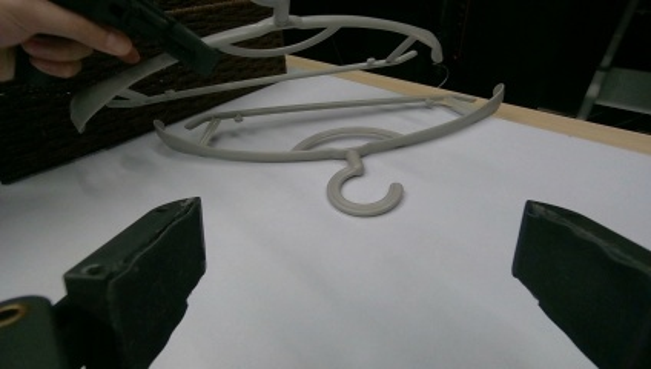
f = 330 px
Q: How far from the camera would you say the spot at [166, 305] is? (Unit: centimetres)
A: 7.2
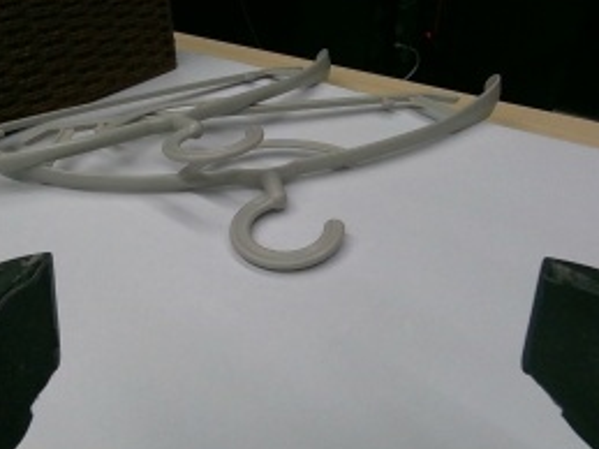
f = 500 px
Q: How far from the camera would you say the spot at [343, 234] is? (Unit: centimetres)
A: 28.8
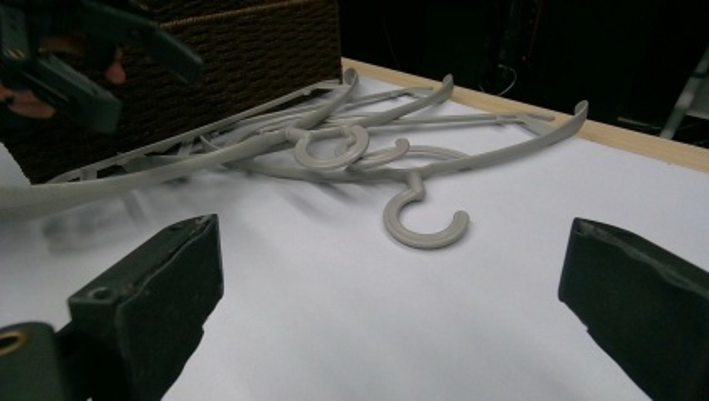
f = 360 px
Q: How far from the camera would you say the spot at [308, 81] is? (Unit: centimetres)
A: 48.5
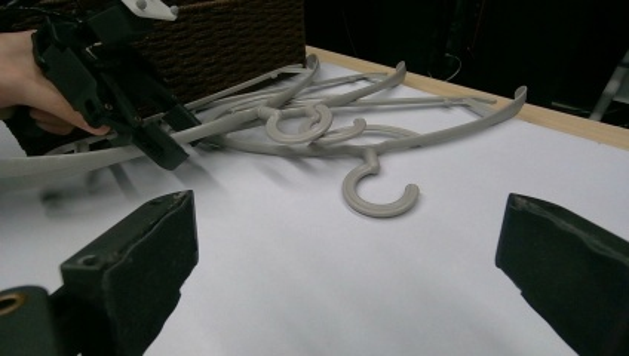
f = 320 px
Q: How far from the camera would you say the spot at [448, 68] is? (Unit: centimetres)
A: 154.1
